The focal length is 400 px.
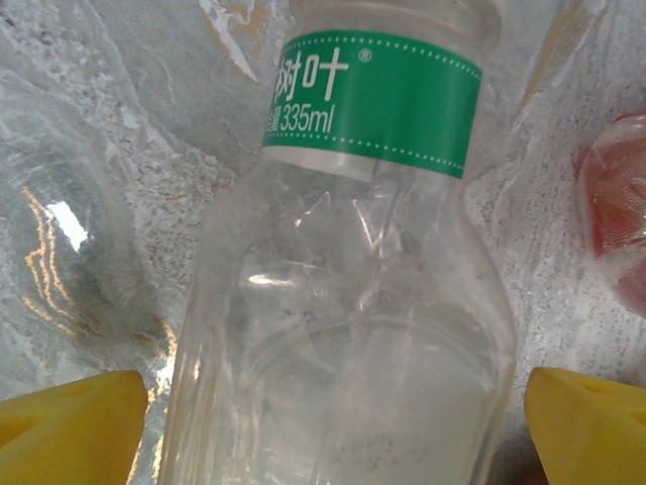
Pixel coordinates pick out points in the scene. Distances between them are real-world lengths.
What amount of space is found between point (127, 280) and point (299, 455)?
0.081m

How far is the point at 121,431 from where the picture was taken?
0.084 meters

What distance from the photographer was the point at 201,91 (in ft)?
0.306

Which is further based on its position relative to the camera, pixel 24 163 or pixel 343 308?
pixel 343 308

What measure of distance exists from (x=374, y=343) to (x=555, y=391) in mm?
55

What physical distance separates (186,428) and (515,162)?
12.4cm

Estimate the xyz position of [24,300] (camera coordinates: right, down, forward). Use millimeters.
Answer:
(-75, 14, 96)

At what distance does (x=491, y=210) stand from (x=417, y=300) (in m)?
0.035

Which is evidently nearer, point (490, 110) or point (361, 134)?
point (361, 134)

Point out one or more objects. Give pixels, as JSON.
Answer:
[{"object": "green label", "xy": [399, 103]}]

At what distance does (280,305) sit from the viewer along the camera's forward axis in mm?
116

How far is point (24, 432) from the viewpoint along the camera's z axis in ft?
0.211

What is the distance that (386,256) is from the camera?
117 mm

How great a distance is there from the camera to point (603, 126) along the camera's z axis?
0.386ft

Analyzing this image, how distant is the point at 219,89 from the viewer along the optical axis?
0.308 feet

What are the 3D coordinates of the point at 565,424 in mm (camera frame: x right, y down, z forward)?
(47, 36, 78)

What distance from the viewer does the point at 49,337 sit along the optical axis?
0.100 m
